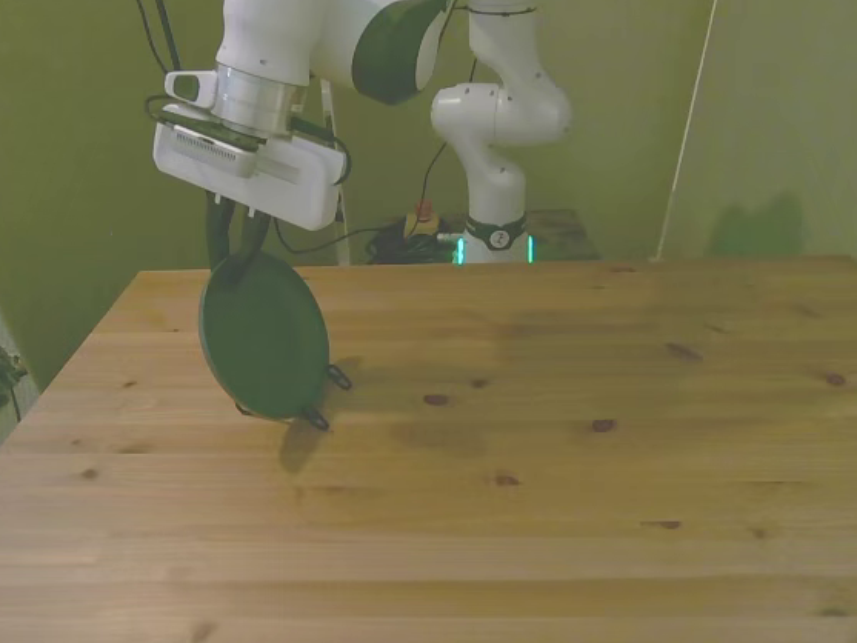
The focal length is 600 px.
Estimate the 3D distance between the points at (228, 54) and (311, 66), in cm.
10.1
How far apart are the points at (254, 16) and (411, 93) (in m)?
0.164
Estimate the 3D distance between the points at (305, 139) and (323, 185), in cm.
4.9
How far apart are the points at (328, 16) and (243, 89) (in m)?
0.116
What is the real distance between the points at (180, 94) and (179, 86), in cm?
0.7
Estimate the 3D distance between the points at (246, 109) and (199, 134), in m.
0.081
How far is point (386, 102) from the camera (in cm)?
60.1
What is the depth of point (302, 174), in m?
0.566
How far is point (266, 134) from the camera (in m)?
0.565
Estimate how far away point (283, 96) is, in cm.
54.2
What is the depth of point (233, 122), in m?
0.542
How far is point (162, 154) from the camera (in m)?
0.607
